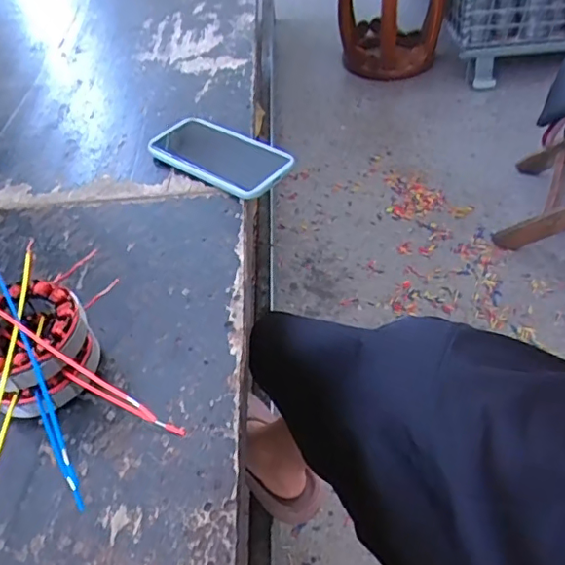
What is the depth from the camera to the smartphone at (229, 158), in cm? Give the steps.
Edges: (160, 133), (276, 182)
Actual size across the line of sight ≈ 14.3 cm
Size in the image = √((276 − 160)² + (182 − 133)²) = 126 px
Focal length ≈ 550 px
Distance = focal length × actual size / size in the image = 550 × 14.3 / 126 = 62.4 cm
